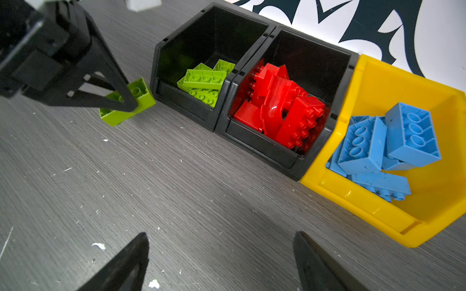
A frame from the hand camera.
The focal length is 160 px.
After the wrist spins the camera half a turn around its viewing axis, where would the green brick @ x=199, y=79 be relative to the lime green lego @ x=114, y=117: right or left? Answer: left
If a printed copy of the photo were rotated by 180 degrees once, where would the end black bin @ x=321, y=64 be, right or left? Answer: left
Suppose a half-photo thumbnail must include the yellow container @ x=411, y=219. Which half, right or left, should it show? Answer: right
